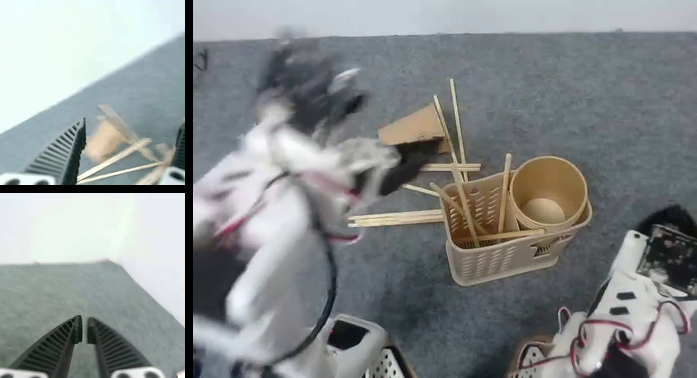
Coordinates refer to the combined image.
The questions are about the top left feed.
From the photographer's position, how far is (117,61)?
600mm

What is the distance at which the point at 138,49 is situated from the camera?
0.59 meters

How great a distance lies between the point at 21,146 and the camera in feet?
1.53

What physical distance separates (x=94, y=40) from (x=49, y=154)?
0.47 m

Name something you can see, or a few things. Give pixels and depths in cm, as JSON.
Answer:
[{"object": "loose sticks", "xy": [114, 160], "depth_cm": 38.5}]

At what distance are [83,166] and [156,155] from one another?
0.526ft

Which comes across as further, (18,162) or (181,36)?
(181,36)

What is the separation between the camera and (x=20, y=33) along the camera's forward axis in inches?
17.43

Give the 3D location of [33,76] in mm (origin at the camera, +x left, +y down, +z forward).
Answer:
(181, -49, 545)

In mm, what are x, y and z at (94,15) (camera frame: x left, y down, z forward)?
(-5, -204, 462)

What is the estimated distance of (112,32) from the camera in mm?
517

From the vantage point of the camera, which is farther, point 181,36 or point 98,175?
point 181,36

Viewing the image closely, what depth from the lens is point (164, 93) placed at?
0.47 metres

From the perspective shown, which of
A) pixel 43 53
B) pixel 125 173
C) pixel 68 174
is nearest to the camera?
pixel 68 174

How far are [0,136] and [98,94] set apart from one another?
0.973 ft

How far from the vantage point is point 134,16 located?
500mm

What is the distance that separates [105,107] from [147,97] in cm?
11.8

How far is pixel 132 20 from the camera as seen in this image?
0.51m
